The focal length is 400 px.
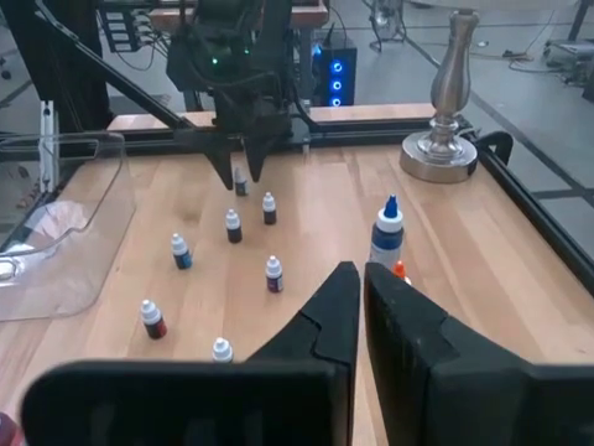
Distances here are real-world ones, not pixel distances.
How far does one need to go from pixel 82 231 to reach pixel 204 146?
0.19 meters

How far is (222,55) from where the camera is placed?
1.643 ft

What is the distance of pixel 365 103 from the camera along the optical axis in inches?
116.94

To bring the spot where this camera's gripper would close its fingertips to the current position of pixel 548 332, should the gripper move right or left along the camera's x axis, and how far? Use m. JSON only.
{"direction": "right", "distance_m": 0.253}

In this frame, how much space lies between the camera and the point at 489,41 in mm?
3807

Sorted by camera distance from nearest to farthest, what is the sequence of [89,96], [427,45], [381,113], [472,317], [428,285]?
[472,317] < [428,285] < [89,96] < [381,113] < [427,45]

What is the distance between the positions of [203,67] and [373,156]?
353mm

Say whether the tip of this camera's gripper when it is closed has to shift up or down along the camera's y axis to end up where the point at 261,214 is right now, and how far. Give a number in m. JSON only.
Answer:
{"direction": "up", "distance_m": 0.030}

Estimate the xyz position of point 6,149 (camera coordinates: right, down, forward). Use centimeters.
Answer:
(-41.3, -10.5, 59.6)

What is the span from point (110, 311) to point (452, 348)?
0.47 meters

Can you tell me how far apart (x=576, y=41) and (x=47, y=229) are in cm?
459.8

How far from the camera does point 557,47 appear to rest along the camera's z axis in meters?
3.57

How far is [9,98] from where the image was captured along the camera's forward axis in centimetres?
314.6

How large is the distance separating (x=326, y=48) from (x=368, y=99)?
641mm

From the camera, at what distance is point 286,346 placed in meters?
0.07

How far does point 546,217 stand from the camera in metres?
0.54

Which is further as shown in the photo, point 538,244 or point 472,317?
point 538,244

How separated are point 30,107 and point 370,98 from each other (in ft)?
8.15

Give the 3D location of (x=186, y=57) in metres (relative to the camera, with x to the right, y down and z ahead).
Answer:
(-0.130, -0.196, 0.484)

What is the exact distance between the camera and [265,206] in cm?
56.7

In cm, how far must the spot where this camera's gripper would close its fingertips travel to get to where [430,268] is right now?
42.1

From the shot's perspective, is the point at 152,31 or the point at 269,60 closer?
the point at 269,60

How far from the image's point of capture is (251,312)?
454 mm

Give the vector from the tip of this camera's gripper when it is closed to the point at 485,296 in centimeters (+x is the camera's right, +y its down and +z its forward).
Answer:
(20.4, 6.8, 35.0)

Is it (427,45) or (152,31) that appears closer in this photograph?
(152,31)

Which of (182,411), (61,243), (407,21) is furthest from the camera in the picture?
(407,21)

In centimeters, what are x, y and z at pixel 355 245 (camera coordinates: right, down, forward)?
(7.9, 3.0, 53.7)
